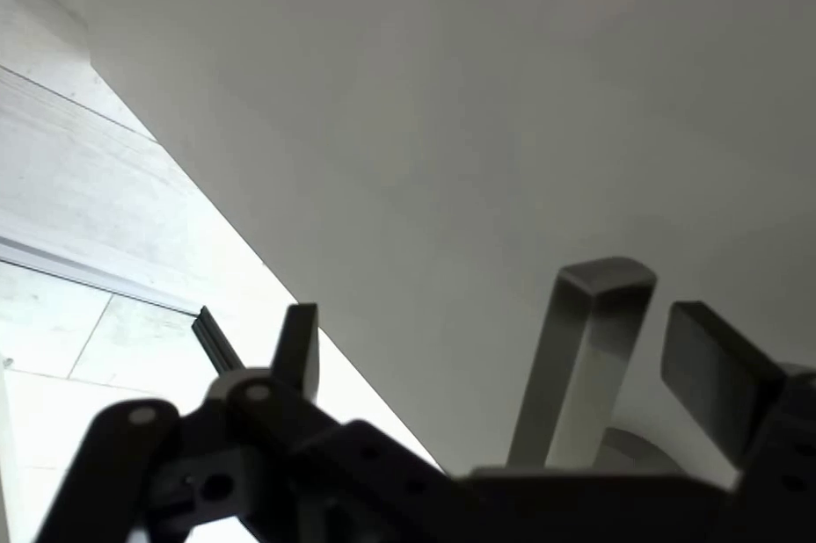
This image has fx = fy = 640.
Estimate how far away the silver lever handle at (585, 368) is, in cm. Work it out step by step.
Physical span ≈ 2.2 cm
Edges: (535, 351), (623, 381)
Span in the image = sqrt((623 - 535)^2 + (381 - 351)^2) = 93 px
Depth = focal length * physical span / span in the image = 640 * 2.2 / 93 = 15.1 cm
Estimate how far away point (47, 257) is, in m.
1.09
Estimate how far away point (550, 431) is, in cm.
16.0
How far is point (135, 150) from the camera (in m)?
1.10
